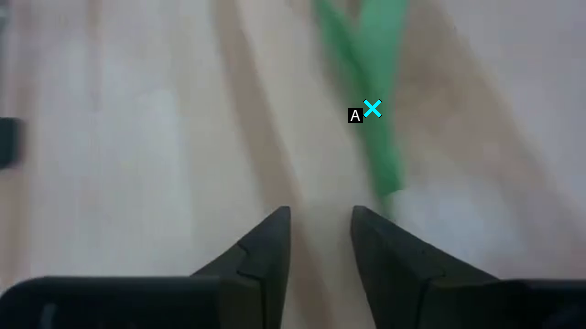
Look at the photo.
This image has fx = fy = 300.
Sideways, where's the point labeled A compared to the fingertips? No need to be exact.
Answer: 2 centimetres right.
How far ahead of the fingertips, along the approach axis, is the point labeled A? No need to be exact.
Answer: 3 centimetres.
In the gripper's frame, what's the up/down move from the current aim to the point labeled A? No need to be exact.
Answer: 3 centimetres up.
